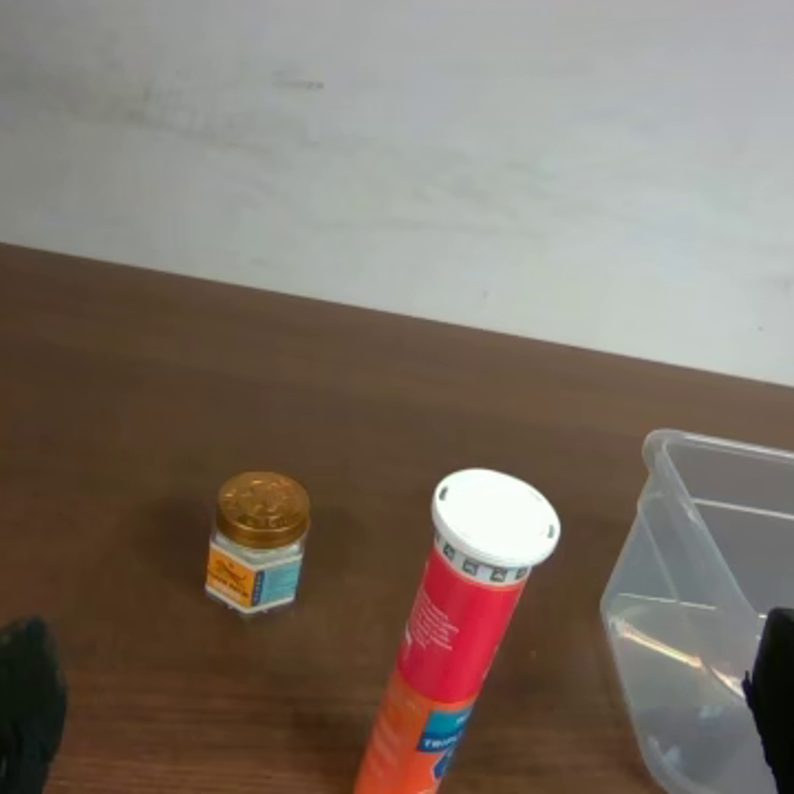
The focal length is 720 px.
Using the camera's axis convention (x forward, y left, z up), give the vector in mm that goes from the gripper's fingertips to the small gold-lidded jar. -> (205, 62, -9)
